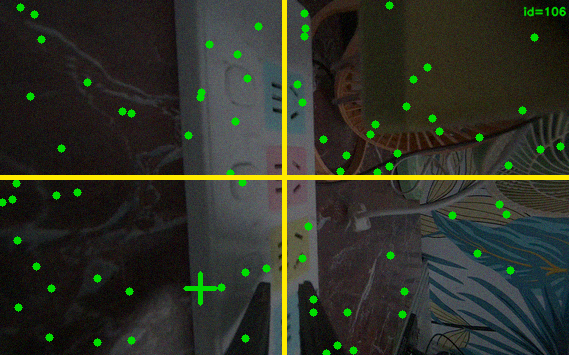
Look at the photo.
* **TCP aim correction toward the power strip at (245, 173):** left: 2 cm, then up: 5 cm
